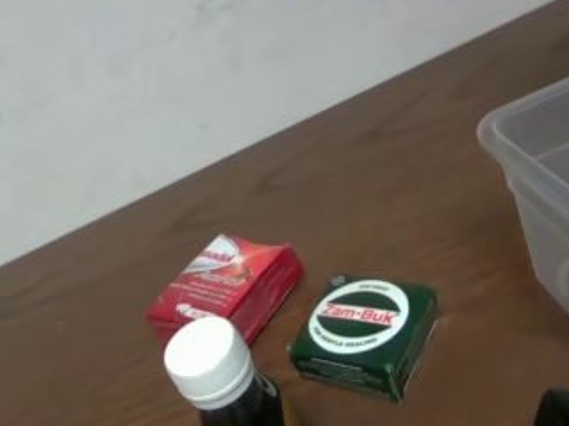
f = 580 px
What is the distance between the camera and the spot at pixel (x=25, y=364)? 45.6 cm
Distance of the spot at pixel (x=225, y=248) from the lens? 41.0 cm
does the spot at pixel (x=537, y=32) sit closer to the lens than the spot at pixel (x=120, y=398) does nope
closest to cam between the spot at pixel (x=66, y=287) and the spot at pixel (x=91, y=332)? the spot at pixel (x=91, y=332)
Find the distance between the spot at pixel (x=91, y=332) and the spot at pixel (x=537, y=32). 51.5 cm
